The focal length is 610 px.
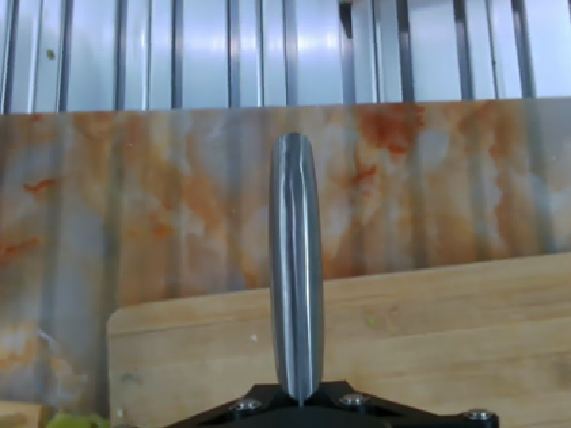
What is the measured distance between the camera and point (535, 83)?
420 mm

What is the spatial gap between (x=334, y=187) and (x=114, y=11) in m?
0.209

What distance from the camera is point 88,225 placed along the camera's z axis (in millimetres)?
415

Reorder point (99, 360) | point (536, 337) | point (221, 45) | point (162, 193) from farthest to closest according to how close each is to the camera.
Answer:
1. point (221, 45)
2. point (162, 193)
3. point (99, 360)
4. point (536, 337)

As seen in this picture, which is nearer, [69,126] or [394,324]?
[394,324]

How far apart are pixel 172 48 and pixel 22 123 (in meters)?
0.117

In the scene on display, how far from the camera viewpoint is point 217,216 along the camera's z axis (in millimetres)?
411

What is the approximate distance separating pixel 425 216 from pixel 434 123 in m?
0.065

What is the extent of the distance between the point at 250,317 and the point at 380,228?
10.3 cm

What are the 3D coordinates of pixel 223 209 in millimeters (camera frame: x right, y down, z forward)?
(-42, -3, 411)

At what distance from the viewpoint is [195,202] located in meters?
0.414

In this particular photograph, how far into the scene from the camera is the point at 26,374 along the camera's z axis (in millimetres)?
392

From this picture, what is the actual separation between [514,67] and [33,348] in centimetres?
37.2

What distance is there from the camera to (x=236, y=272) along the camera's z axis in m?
0.400

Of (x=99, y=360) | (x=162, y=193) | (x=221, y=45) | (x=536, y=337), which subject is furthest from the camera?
(x=221, y=45)

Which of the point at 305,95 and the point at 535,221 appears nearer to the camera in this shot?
the point at 535,221

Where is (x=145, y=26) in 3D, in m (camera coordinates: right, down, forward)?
(-0.101, -0.136, 0.452)

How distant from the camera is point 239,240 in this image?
1.329ft

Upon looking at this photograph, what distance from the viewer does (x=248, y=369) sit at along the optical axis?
36.6 centimetres

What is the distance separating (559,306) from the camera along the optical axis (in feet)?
1.190

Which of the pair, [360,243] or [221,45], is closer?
[360,243]

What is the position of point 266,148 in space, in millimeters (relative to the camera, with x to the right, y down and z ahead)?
(-13, -45, 420)

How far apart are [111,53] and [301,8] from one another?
0.459ft
